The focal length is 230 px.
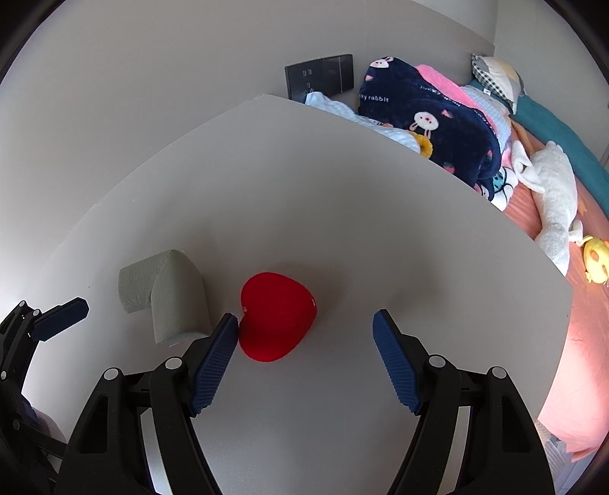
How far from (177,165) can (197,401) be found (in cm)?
25.5

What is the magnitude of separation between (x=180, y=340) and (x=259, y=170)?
0.160m

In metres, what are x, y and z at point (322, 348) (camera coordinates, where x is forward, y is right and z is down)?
(0.125, 0.010, 0.053)

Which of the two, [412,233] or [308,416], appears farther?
[412,233]

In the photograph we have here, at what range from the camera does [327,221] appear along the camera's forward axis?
169 mm

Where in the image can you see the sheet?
(586,343)

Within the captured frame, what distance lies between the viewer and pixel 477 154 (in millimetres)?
270

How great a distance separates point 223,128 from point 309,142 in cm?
12.8

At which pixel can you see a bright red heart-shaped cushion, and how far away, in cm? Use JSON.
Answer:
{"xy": [276, 316], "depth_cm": 11.5}

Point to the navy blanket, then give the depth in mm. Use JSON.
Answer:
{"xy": [426, 114], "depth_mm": 299}

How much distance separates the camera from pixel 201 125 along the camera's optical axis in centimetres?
27.8

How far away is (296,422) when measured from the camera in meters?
0.105

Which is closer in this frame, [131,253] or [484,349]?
[484,349]

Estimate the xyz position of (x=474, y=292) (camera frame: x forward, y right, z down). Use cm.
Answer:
(13.1, 11.8, 2.5)

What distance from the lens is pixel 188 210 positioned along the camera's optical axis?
0.619ft

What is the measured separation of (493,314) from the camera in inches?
4.74

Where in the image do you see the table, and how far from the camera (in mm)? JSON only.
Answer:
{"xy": [305, 198], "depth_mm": 182}

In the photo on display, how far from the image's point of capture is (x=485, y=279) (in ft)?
0.439

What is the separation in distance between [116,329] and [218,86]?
325 mm

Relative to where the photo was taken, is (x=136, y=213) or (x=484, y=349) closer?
(x=484, y=349)

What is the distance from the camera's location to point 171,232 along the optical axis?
17.8cm
